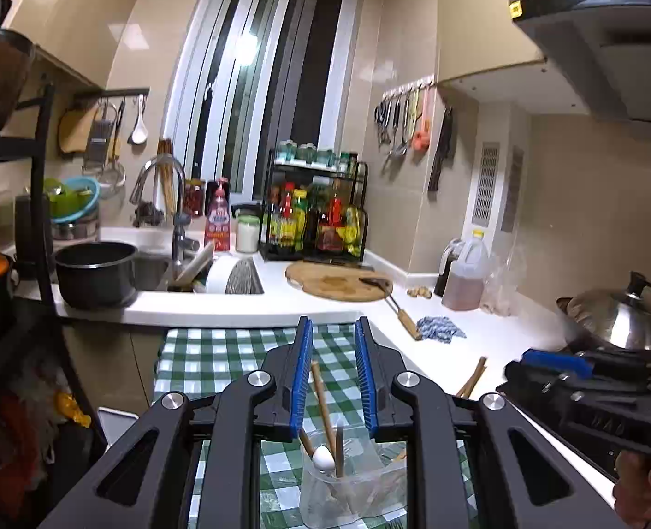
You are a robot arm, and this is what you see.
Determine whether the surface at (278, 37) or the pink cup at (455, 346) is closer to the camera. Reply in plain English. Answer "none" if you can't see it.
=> none
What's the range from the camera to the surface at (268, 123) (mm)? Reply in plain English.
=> Estimated at 1137 mm.
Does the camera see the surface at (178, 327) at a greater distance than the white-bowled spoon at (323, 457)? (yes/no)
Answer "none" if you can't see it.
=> yes
